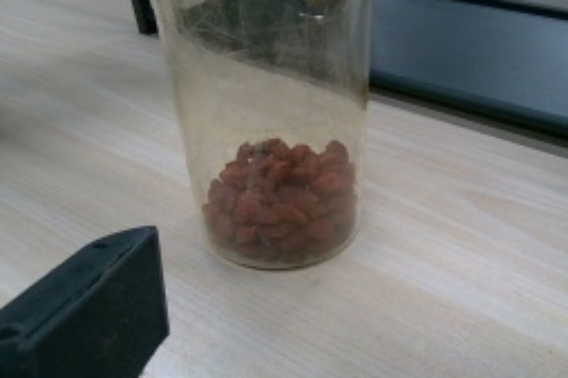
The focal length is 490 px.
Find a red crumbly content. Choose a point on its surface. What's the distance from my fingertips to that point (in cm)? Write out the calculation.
Where the fingertips would meet: pixel (377, 241), depth ≈ 11.2 cm
Red crumbly content: pixel (278, 211), depth ≈ 16.4 cm
Ahead = object depth - fingertip depth = 16.4 - 11.2 = 5.2 cm
Right of the fingertips ≈ -2.9 cm
Down from the fingertips ≈ -0.7 cm
Straight-line distance = √(ahead² + right² + down²) = √(5.2² + (-2.9)² + (-0.7)²) = 6.0 cm
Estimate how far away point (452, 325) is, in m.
0.160
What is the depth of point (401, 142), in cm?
25.3
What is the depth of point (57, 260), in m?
0.181
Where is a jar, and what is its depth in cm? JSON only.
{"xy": [262, 5], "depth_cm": 12.7}
